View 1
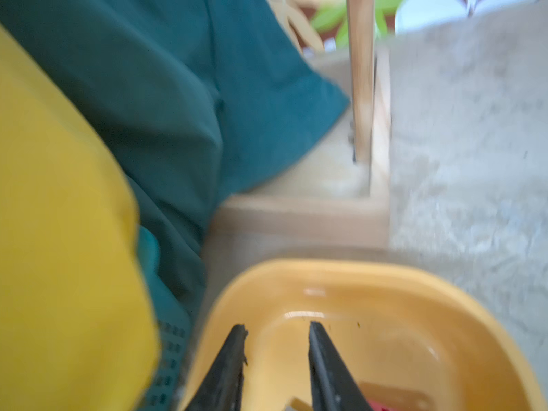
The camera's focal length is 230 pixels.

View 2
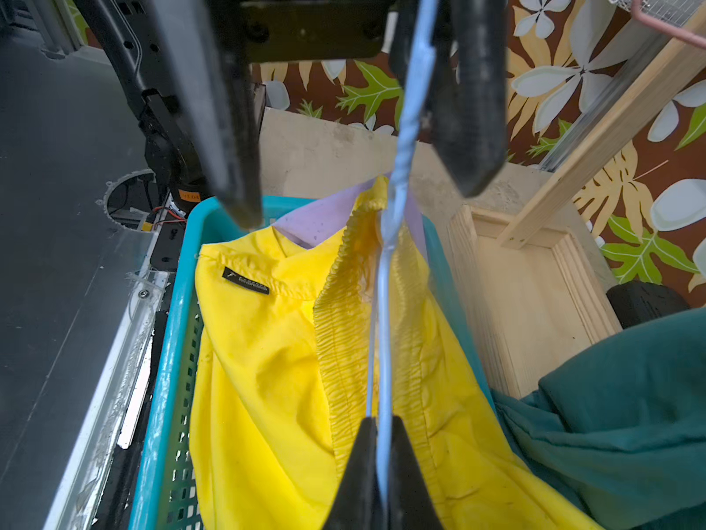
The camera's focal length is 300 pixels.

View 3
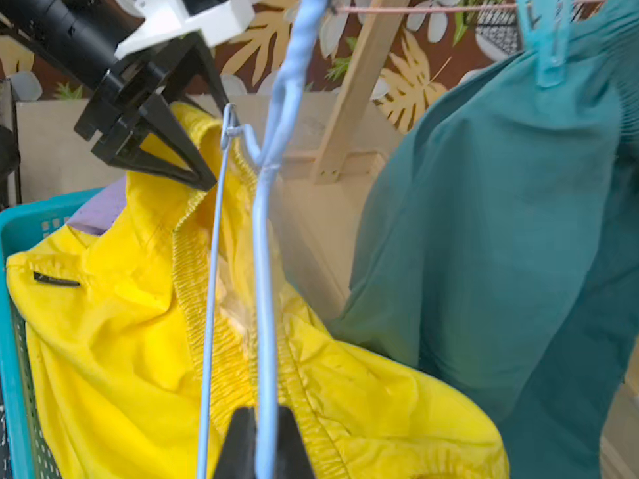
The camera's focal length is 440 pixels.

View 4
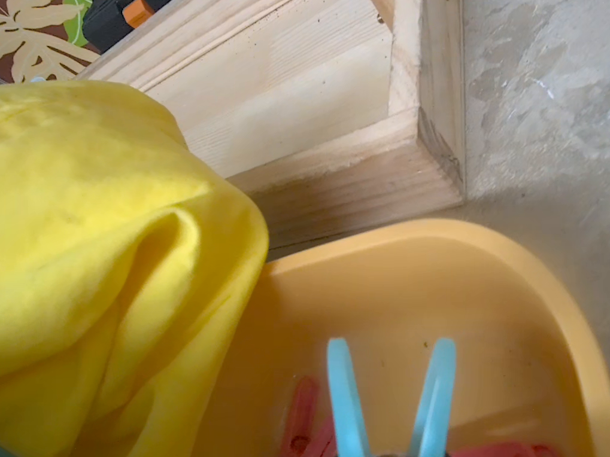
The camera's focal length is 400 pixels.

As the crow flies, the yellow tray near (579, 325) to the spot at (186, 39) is 437 millimeters.
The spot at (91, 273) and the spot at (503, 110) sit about 179 millimeters from each other.
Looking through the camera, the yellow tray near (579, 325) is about 76 millimeters away.
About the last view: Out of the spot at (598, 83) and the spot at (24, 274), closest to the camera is the spot at (24, 274).
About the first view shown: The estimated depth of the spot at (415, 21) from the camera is 416 millimeters.
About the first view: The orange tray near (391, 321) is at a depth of 167 millimeters.
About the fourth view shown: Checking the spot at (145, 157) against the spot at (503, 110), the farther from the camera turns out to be the spot at (503, 110).
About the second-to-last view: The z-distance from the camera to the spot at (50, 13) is 253 millimeters.
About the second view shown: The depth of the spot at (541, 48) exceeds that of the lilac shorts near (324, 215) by 235 millimeters.
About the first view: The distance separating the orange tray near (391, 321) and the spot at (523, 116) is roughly 246 millimeters.
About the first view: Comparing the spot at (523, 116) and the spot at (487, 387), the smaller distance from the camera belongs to the spot at (487, 387).
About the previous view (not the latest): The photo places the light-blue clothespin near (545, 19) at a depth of 223 millimeters.
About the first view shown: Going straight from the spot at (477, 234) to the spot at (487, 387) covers 113 millimeters.
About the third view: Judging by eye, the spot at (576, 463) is 539 millimeters from the camera.
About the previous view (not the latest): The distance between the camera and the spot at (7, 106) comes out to 615 millimeters.
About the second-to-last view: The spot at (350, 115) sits 649 millimeters from the camera.
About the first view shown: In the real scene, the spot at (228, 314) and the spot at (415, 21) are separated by 543 millimeters, point to point.
